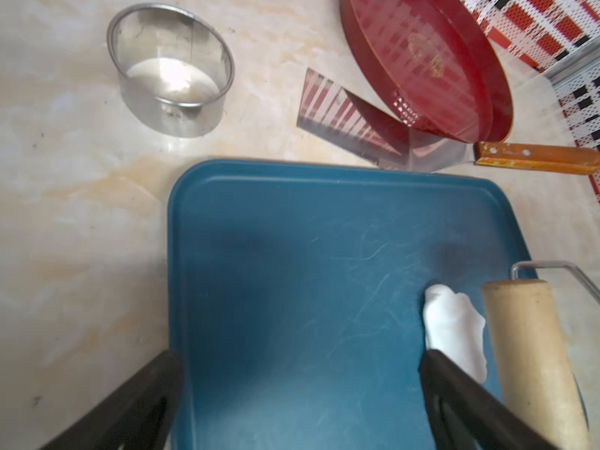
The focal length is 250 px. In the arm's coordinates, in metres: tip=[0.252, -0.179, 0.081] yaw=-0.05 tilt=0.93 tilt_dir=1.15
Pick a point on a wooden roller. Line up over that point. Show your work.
Wooden roller: at (540, 394)
Going straight down, the gripper lands at: (248, 351)
Gap right in the picture ≈ 0.175 m
Gap up in the picture ≈ -0.026 m
Picture right, in the arm's axes = (cos(yaw), sin(yaw)) = (cos(-0.05), sin(-0.05)) = (0.999, -0.050)
Picture up, in the arm's axes = (-sin(yaw), cos(yaw)) = (0.050, 0.999)
Move = gap right × picture right + gap up × picture up = 0.175 × (0.999, -0.050) + (-0.026) × (0.050, 0.999) = (0.174, -0.035) m
Target = tip + move = (0.252, -0.179) + (0.174, -0.035) = (0.426, -0.214) m
Distance to move = √(0.174² + (-0.035)²) = 0.177 m
Lined up before moving (within 0.02 m)? 0.177 ≥ 0.02, so no
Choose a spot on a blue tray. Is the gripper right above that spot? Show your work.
Blue tray: at (310, 252)
Going straight down, the gripper lands at: (248, 351)
Gap right in the picture ≈ 0.044 m
Gap up in the picture ≈ 0.062 m
Picture right, in the arm's axes = (cos(yaw), sin(yaw)) = (cos(-0.05), sin(-0.05)) = (0.999, -0.050)
Picture up, in the arm's axes = (-sin(yaw), cos(yaw)) = (0.050, 0.999)
Move = gap right × picture right + gap up × picture up = 0.044 × (0.999, -0.050) + 0.062 × (0.050, 0.999) = (0.047, 0.060) m
Target = tip + move = (0.252, -0.179) + (0.047, 0.060) = (0.299, -0.119) m
Distance to move = √(0.047² + 0.060²) = 0.076 m
Lined up (within 0.02 m)? 0.076 ≥ 0.02, so no
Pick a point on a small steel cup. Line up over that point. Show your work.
Small steel cup: at (172, 60)
Going straight down, the gripper lands at: (248, 351)
Gap right in the picture ≈ -0.073 m
Gap up in the picture ≈ 0.192 m
Picture right, in the arm's axes = (cos(yaw), sin(yaw)) = (cos(-0.05), sin(-0.05)) = (0.999, -0.050)
Picture up, in the arm's axes = (-sin(yaw), cos(yaw)) = (0.050, 0.999)
Move = gap right × picture right + gap up × picture up = -0.073 × (0.999, -0.050) + 0.192 × (0.050, 0.999) = (-0.063, 0.195) m
Target = tip + move = (0.252, -0.179) + (-0.063, 0.195) = (0.189, 0.016) m
Distance to move = √((-0.063)² + 0.195²) = 0.205 m
Lined up before moving (within 0.02 m)? 0.205 ≥ 0.02, so no
